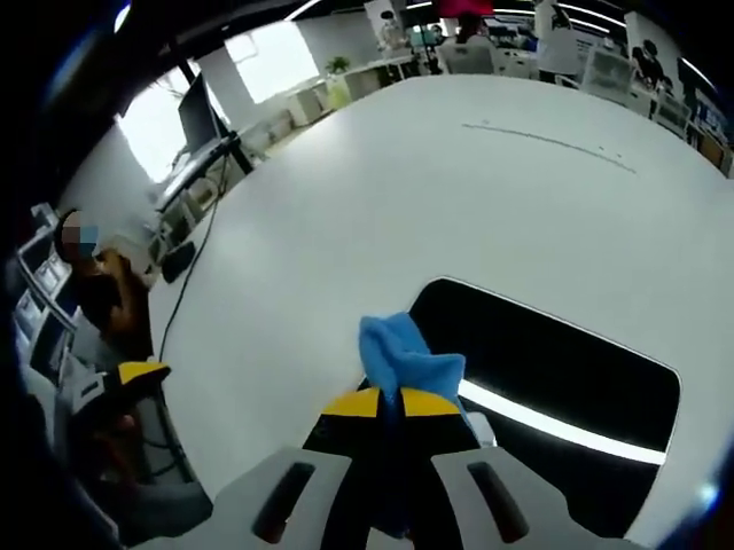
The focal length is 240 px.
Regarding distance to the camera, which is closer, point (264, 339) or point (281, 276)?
point (264, 339)

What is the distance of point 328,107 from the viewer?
12.140 feet

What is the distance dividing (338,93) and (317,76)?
5.776 feet

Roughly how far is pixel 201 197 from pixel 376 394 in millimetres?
4467

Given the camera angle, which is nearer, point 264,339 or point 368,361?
point 368,361

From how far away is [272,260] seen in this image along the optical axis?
0.25m

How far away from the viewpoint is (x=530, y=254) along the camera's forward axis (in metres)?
0.16

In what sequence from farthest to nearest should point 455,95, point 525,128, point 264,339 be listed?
1. point 455,95
2. point 525,128
3. point 264,339

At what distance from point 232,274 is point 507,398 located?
31.1 cm

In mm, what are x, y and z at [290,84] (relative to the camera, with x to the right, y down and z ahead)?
(-1821, -4064, 3528)

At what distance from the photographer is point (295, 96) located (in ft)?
10.83

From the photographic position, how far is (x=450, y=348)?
0.14 metres

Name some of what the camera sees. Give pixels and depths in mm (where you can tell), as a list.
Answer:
- dark rectangular mirror (551,367)
- crumpled blue cleaning cloth (401,358): 114 mm

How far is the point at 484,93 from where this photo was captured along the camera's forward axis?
1.395ft

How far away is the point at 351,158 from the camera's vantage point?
1.129ft

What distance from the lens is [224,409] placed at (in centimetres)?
16.2

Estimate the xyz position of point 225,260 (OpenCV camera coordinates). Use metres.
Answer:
(-0.218, -0.028, 0.295)

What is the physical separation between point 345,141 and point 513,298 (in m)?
0.41
